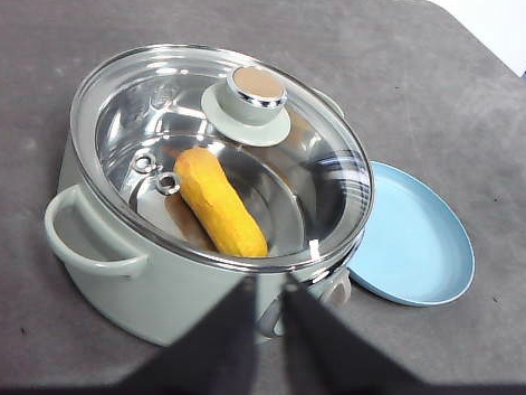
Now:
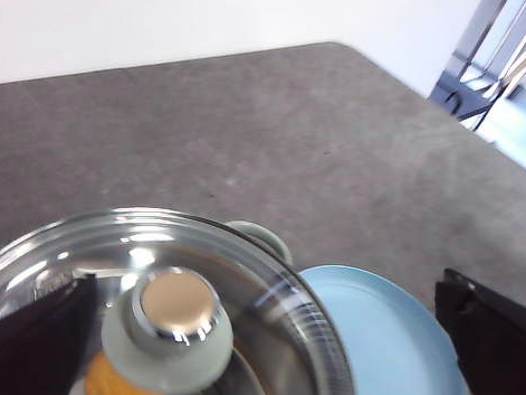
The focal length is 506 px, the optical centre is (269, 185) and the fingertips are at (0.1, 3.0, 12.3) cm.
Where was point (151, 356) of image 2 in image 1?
[232, 117]
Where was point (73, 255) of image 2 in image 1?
[188, 72]
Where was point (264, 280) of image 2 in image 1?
[315, 126]
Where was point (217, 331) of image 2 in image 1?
[280, 115]
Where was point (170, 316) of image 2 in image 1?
[251, 90]
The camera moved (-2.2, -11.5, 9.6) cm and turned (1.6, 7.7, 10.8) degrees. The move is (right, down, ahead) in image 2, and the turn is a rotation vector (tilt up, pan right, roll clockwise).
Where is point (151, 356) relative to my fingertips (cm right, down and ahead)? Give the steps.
Same point in image 1: (232, 117)
Lens distortion: small
Without the rotation = (232, 117) rotated by (-1.6, -7.7, -10.8) degrees = (152, 145)
Disparity in y = 145 - 356 = -211 px
Pixels from centre = 145 - 185 = -40 px
Depth = (focal length · move down - pixels from centre · move ahead) / disparity = (506 · (-11.5) - (-40) · 9.6) / (-211) = (-5819 - (-384)) / (-211) = -5435 / (-211) = 25.8 cm
Right of the camera = (x - centre x) · depth / focal length = (151 - 269) · 25.8 / 506 = -6.0 cm
Down from the camera = (y - centre y) · depth / focal length = (356 - 185) · 25.8 / 506 = 8.7 cm
From the fingertips = (right, down, depth) - fingertips = (-6.0, 8.7, 25.8) - (0.1, 3.0, 12.3) = (-6.1, 5.7, 13.5) cm
Between the fingers? no
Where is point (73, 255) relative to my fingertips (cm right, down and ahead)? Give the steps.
Same point in image 1: (188, 72)
Lens distortion: small
Without the rotation = (188, 72) rotated by (-1.6, -7.7, -10.8) degrees = (98, 107)
Disparity in y = 107 - 255 = -148 px
Pixels from centre = 107 - 185 = -78 px
Depth = (focal length · move down - pixels from centre · move ahead) / disparity = (506 · (-11.5) - (-78) · 9.6) / (-148) = (-5819 - (-748.8)) / (-148) = -5070.2 / (-148) = 34.3 cm
Right of the camera = (x - centre x) · depth / focal length = (73 - 269) · 34.3 / 506 = -13.3 cm
Down from the camera = (y - centre y) · depth / focal length = (255 - 185) · 34.3 / 506 = 4.7 cm
From the fingertips = (right, down, depth) - fingertips = (-13.3, 4.7, 34.3) - (0.1, 3.0, 12.3) = (-13.4, 1.7, 22.0) cm
Between the fingers? no
